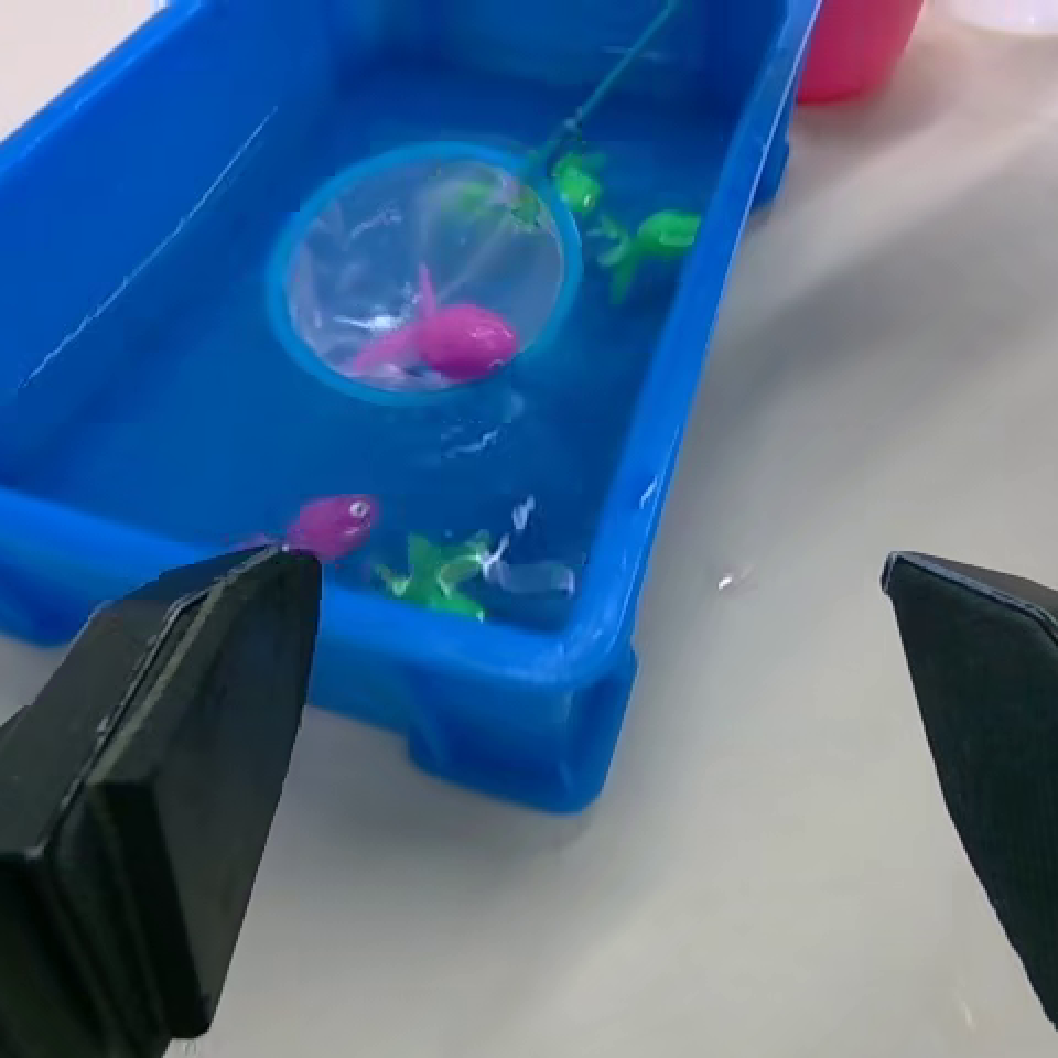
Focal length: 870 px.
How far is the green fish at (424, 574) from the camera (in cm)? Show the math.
Real size ~ 2.4 cm
Edge pixels: (377, 573), (477, 577)
Size in pixels = sqrt((477 - 377)**2 + (577 - 573)**2) = 100 px
Distance = focal length * real size / size in pixels = 870 * 2.4 / 100 = 20.9 cm
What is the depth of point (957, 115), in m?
0.369
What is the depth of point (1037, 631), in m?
0.071
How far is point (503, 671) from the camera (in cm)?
14.5
